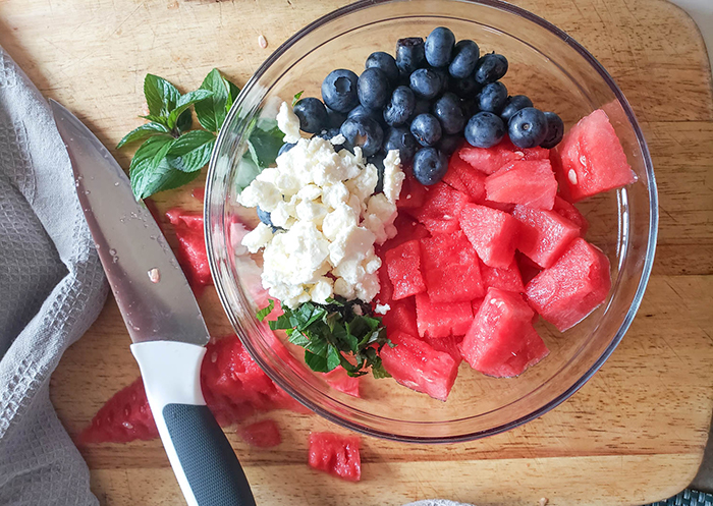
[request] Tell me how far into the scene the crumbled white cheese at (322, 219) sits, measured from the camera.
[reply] Maybe 32.8 cm.
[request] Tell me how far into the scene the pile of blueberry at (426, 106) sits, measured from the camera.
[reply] Maybe 33.4 cm.
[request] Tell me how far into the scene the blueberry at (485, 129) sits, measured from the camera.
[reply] Maybe 32.6 cm.
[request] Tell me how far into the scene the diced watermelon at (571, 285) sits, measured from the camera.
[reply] Maybe 32.6 cm.
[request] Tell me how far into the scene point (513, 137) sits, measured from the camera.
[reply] Maybe 32.7 cm.
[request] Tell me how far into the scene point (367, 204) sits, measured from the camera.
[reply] Maybe 33.6 cm.
